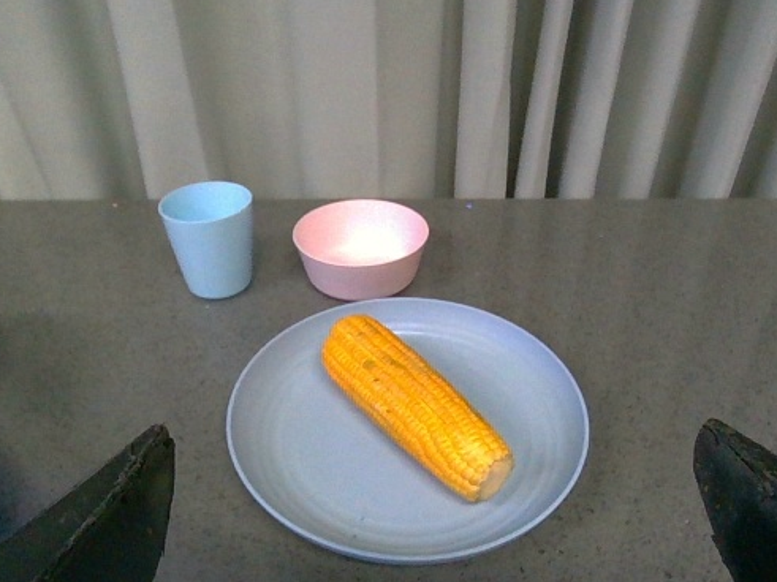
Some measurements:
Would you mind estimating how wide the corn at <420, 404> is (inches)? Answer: It measures about 1.9 inches.
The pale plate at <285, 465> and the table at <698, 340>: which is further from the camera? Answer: The table is the more distant one.
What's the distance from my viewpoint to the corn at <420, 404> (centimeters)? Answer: Close to 36.8 centimeters.
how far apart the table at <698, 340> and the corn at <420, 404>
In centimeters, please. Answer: approx 26.2 centimeters
